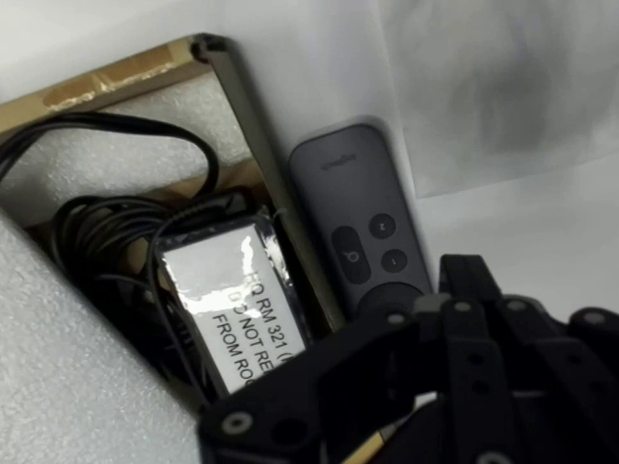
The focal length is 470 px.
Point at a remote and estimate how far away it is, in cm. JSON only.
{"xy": [363, 206], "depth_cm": 22.3}
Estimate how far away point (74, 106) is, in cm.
16.4
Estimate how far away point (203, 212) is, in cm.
18.7
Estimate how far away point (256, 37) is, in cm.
19.8
